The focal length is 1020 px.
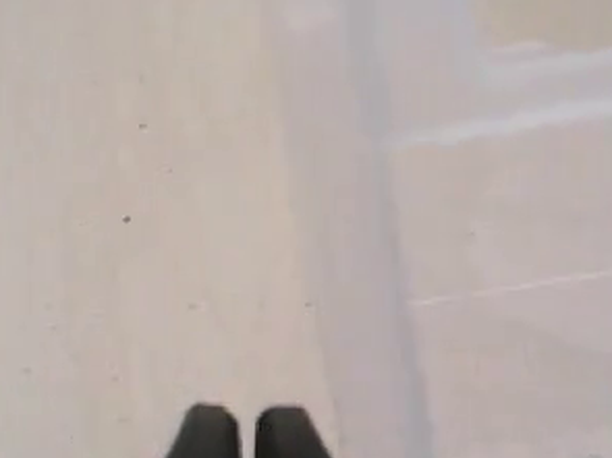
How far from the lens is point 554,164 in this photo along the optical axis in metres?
0.305

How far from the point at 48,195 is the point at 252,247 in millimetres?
59

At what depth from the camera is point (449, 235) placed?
0.988 feet

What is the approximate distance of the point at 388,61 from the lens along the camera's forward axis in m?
0.296

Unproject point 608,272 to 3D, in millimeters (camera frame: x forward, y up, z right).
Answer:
(309, -13, 90)

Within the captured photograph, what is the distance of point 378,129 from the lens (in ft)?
0.973

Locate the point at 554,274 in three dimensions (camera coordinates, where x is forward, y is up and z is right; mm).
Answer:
(306, -13, 74)

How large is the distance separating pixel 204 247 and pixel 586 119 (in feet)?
0.390

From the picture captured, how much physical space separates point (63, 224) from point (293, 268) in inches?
2.62

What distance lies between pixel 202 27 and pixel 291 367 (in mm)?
101

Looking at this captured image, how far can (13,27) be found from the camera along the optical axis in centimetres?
28.1

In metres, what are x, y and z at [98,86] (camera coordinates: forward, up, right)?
(0.285, 0.040, -0.058)

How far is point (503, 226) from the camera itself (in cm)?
30.3

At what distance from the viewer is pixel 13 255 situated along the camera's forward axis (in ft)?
0.928

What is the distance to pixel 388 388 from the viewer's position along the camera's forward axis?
301mm

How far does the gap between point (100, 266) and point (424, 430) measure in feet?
0.347

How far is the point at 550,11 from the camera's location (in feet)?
0.991
